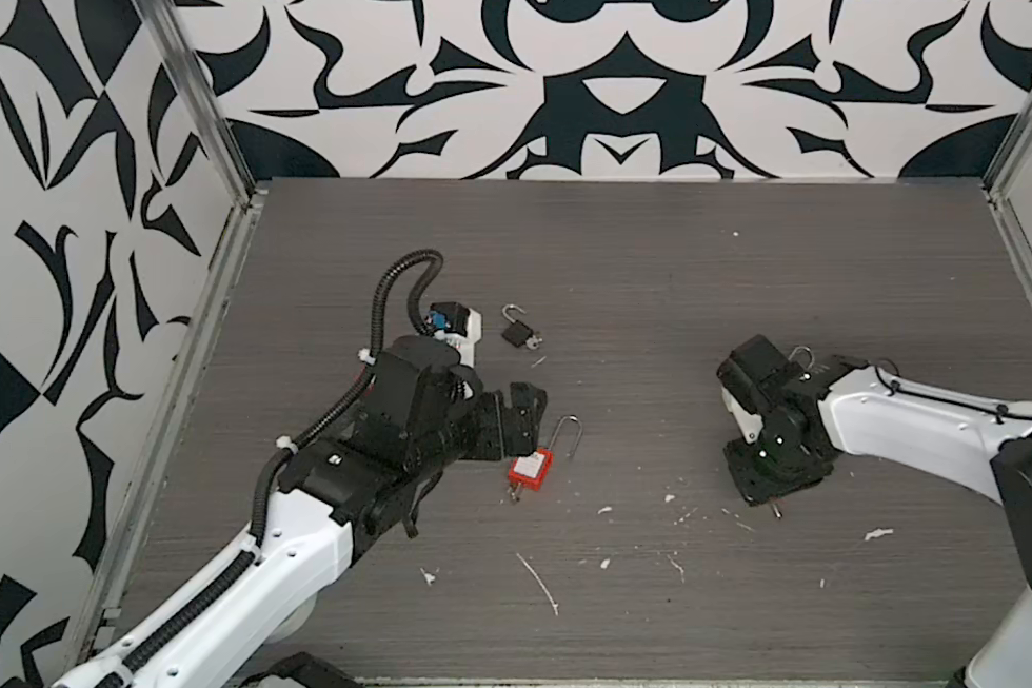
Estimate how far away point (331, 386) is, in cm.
63.3
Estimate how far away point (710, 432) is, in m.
0.978
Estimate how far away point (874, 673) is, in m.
0.803
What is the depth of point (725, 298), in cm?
116.4
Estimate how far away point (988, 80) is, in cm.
115.4
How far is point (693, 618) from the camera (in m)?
0.838
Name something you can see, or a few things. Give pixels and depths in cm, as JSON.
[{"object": "small black padlock", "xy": [517, 332], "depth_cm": 106.6}]
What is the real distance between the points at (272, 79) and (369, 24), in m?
0.175
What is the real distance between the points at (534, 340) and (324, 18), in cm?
51.7
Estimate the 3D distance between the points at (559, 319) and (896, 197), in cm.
59.4
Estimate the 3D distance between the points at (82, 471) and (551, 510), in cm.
53.6
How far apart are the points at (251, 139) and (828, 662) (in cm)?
105.7
